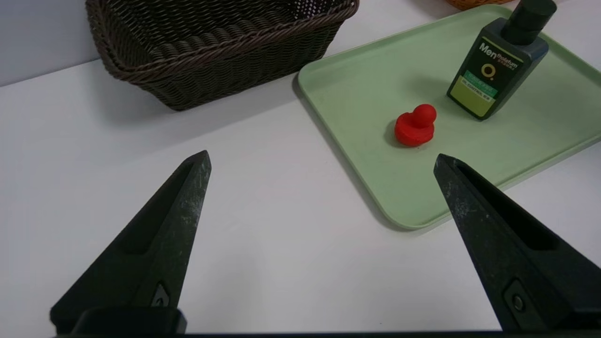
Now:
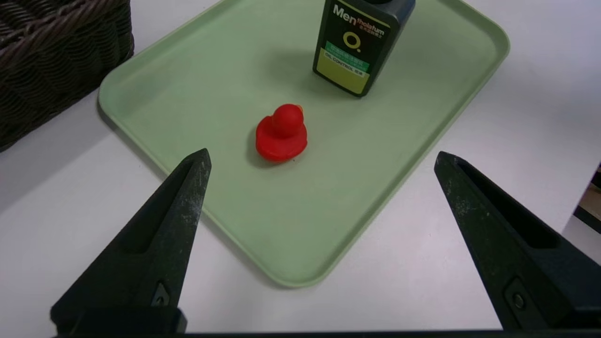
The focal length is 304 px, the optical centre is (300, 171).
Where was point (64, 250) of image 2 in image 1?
[254, 157]
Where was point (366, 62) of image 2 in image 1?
[496, 89]
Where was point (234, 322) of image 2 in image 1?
[350, 236]
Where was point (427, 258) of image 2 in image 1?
hidden
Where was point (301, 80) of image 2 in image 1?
[435, 98]
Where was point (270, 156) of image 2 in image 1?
[405, 137]
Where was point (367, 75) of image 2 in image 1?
[493, 100]
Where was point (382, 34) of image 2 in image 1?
[515, 66]
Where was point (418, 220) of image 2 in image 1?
hidden
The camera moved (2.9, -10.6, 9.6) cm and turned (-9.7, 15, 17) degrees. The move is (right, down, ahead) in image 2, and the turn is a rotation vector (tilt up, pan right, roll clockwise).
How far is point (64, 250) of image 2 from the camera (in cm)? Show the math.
In image 1: (254, 157)
Lens distortion: small
With the camera's turn undone = (254, 157) rotated by (9.7, -15, -17) degrees = (156, 130)
Parallax in y = 130 - 250 = -120 px
Pixels from centre = 130 - 171 = -41 px
Depth = (focal length * move down - pixels from centre * move ahead) / parallax = (304 * (-10.6) - (-41) * 9.6) / (-120) = (-3222.4 - (-393.6)) / (-120) = -2828.8 / (-120) = 23.6 cm
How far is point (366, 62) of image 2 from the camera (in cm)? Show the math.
In image 1: (496, 89)
Lens distortion: small
With the camera's turn undone = (496, 89) rotated by (9.7, -15, -17) degrees = (371, 2)
Parallax in y = 2 - 62 = -60 px
Pixels from centre = 2 - 171 = -169 px
Depth = (focal length * move down - pixels from centre * move ahead) / parallax = (304 * (-10.6) - (-169) * 9.6) / (-60) = (-3222.4 - (-1622.4)) / (-60) = -1600 / (-60) = 26.7 cm
